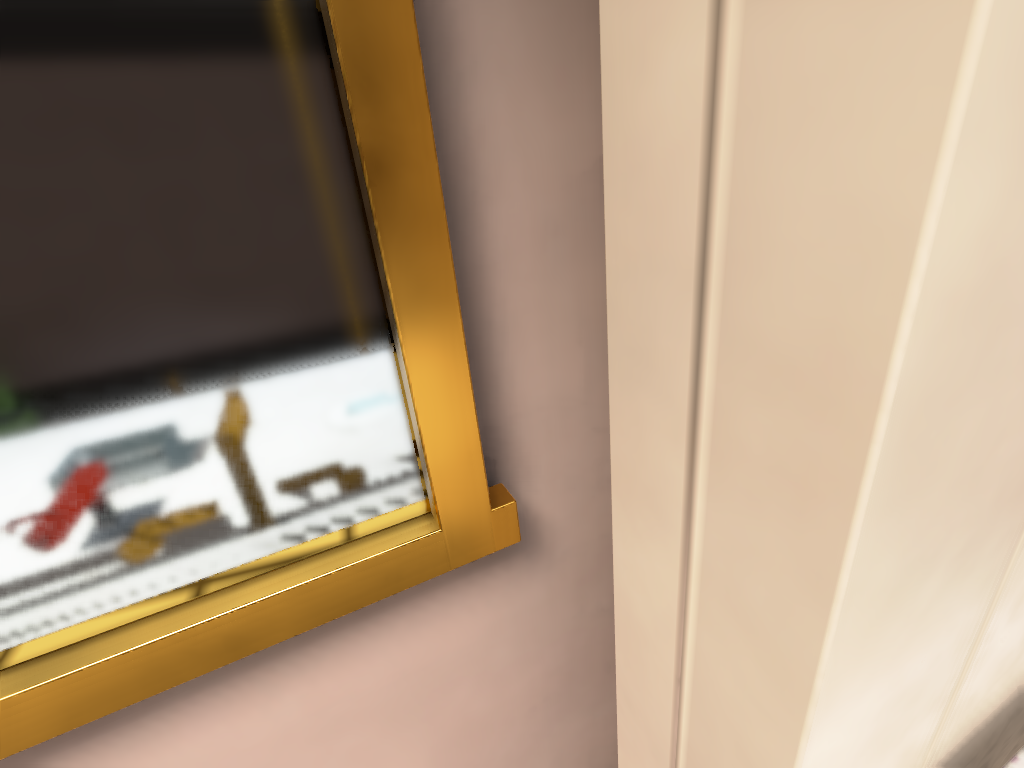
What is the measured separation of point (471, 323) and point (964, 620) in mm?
265

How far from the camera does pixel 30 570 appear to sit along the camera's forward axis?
0.714 feet

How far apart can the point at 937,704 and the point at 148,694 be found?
0.382 m

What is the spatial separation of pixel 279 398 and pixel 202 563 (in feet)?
0.330

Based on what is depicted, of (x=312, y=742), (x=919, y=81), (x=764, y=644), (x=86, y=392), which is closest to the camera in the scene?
(x=919, y=81)

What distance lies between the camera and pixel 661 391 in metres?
0.173

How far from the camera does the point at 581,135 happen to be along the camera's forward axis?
0.283m

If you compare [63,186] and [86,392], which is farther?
[86,392]

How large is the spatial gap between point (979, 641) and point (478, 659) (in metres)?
0.324

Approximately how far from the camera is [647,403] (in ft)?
0.599

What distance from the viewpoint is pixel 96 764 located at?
0.284 meters

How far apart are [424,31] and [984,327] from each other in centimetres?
25.4

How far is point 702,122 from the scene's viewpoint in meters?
0.127

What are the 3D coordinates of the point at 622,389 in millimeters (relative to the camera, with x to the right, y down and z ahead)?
(46, 2, 196)

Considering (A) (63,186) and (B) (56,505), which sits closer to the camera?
(A) (63,186)

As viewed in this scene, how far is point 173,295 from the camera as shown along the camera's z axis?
206 millimetres

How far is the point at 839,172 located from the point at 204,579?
32.0 cm

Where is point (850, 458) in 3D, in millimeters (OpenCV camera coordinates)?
(82, 18, 114)

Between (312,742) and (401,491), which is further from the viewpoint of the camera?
(312,742)

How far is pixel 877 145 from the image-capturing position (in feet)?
0.302

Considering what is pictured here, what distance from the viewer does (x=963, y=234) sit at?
93 mm

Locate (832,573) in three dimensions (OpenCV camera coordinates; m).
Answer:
(0.087, 0.051, 0.127)

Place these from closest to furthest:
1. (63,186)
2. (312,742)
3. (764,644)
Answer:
(764,644), (63,186), (312,742)
